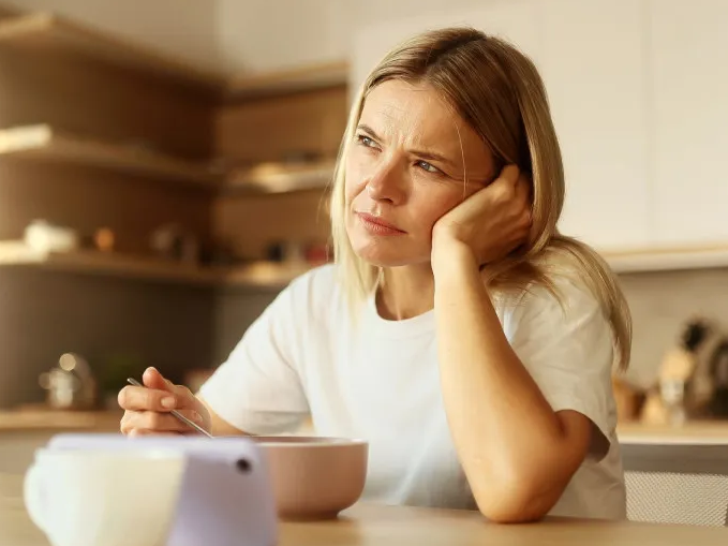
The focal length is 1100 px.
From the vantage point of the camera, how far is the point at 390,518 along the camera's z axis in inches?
37.5

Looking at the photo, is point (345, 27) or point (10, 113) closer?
point (10, 113)

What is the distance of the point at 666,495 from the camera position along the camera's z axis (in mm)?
1404

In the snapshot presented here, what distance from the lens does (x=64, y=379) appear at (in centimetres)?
367

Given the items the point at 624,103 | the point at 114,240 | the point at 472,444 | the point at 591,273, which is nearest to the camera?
the point at 472,444

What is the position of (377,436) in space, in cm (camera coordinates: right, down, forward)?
(2, 21, 141)

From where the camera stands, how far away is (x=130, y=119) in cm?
426

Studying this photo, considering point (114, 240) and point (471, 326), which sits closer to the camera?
point (471, 326)

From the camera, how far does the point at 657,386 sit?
11.8 ft

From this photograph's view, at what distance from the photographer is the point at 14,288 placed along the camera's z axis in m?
3.76

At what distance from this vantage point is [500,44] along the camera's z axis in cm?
142

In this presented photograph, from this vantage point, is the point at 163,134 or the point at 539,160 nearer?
the point at 539,160

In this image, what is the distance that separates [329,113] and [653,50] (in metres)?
1.44

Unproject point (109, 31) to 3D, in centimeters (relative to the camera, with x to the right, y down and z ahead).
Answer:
(-97, -92, 420)

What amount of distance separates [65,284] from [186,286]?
680 mm

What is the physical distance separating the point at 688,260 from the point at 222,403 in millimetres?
2352

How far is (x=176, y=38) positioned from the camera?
179 inches

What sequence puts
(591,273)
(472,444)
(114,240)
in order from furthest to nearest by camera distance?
(114,240)
(591,273)
(472,444)

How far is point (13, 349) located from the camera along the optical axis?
12.3 ft

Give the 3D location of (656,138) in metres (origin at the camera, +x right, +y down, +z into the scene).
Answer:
(0.88, -0.40, 3.37)

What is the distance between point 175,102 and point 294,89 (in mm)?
492

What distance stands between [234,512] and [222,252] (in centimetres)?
372

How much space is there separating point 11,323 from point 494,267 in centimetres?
271
